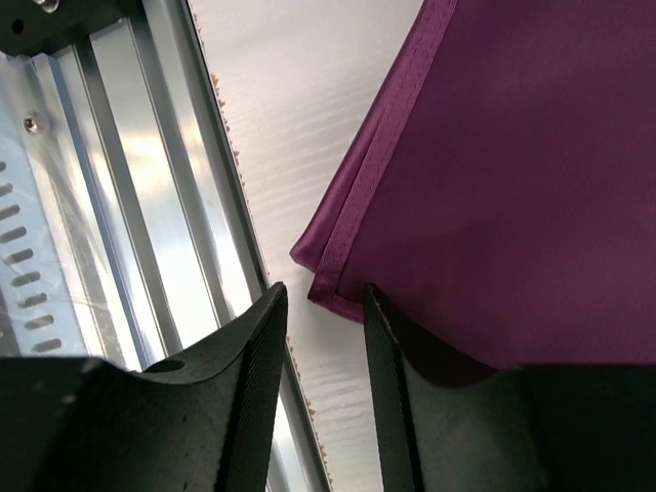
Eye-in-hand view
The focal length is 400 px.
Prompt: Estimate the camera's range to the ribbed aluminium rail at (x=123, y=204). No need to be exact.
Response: Roughly 18 cm from the viewpoint.

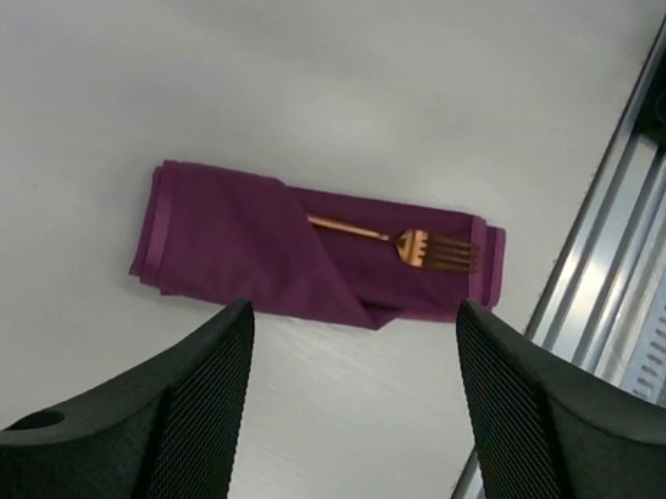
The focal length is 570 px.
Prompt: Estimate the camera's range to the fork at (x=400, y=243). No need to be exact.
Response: Roughly 41 cm from the viewpoint.

